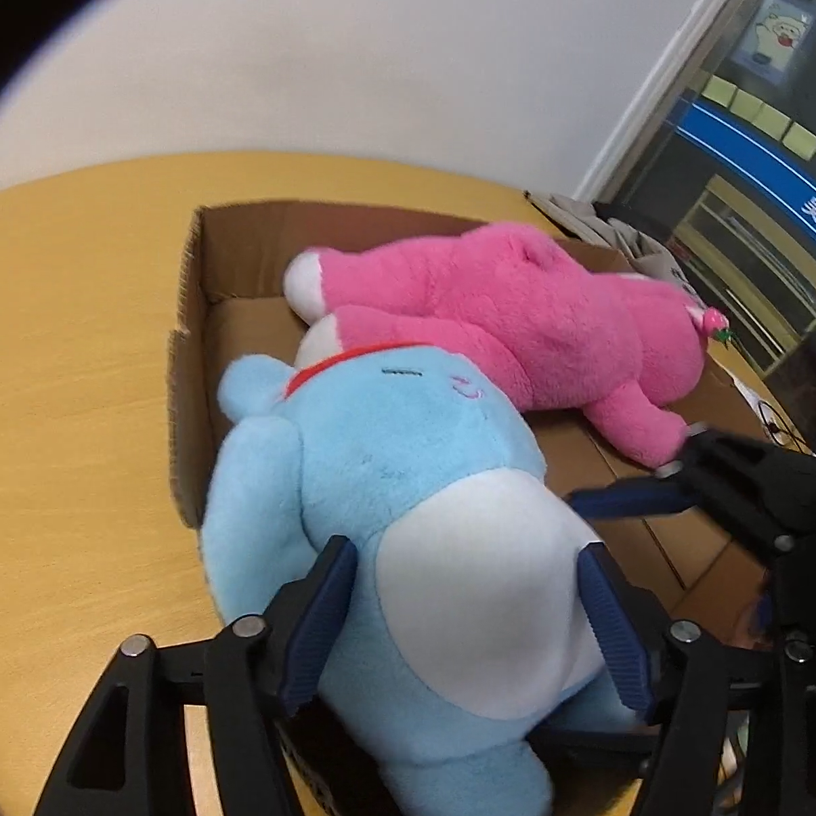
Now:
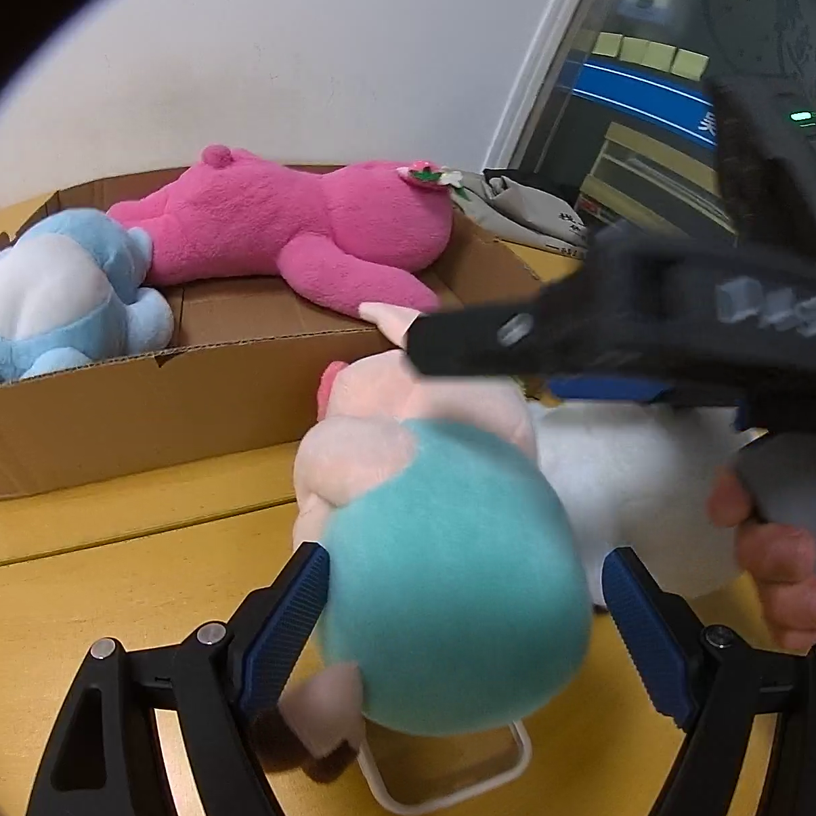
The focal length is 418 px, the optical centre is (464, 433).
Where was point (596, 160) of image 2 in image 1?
[693, 207]
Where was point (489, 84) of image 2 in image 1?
[603, 110]
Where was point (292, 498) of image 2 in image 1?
hidden
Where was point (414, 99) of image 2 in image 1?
[535, 116]
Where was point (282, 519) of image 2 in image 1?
hidden
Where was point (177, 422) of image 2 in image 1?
hidden
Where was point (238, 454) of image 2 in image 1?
hidden
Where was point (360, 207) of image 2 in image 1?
[667, 353]
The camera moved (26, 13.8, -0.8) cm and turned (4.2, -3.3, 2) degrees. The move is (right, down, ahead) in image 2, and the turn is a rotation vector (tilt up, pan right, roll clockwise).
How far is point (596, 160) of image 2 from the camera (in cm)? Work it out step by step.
In image 1: (693, 207)
Lens distortion: too large to triangulate
Depth ≈ 77.5 cm
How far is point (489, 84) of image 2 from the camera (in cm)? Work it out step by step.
In image 1: (603, 110)
Lens distortion: too large to triangulate
Depth ≈ 70.3 cm
